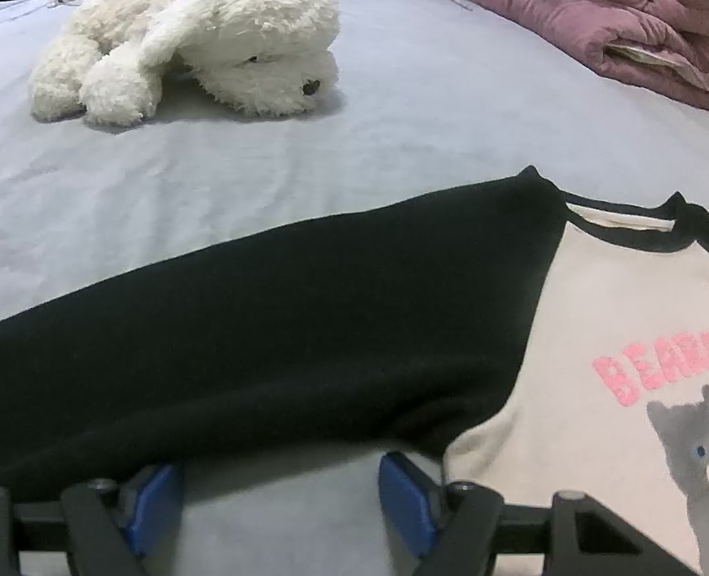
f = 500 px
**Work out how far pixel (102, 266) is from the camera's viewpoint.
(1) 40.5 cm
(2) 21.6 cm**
2

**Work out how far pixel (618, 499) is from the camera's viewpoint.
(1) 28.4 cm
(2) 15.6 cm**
2

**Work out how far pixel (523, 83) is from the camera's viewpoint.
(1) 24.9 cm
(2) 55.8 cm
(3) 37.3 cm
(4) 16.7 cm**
2

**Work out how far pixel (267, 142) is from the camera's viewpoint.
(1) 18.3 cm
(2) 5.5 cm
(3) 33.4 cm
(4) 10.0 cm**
3

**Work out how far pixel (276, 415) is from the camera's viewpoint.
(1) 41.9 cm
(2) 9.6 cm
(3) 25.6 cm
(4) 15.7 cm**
4

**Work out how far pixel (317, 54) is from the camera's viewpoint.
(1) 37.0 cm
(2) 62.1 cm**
1

